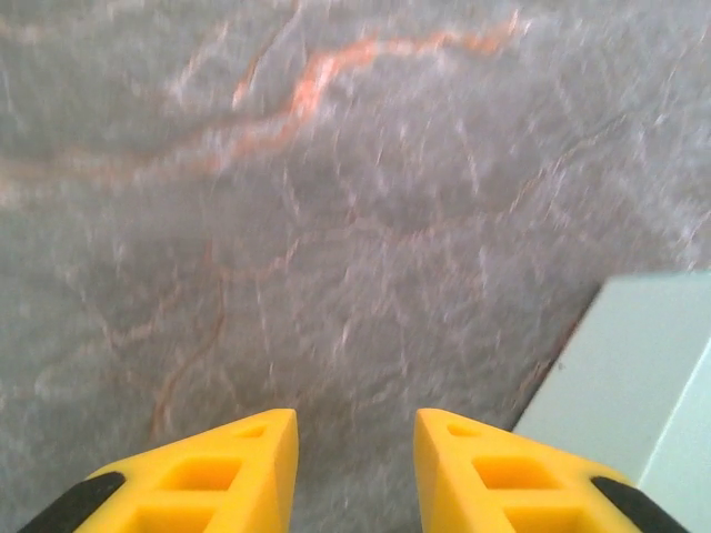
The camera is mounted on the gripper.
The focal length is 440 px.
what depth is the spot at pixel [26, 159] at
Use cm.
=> It's roughly 8.8 centimetres from the lens.
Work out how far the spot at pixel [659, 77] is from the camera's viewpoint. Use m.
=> I'd estimate 0.166 metres.
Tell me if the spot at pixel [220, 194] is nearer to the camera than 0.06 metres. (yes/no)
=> No.
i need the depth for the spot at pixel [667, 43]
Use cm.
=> Somewhere near 16.9 centimetres.
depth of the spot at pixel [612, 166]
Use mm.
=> 154 millimetres from the camera.
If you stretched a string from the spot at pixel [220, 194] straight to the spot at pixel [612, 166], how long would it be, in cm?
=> Best guess: 13.5 centimetres.
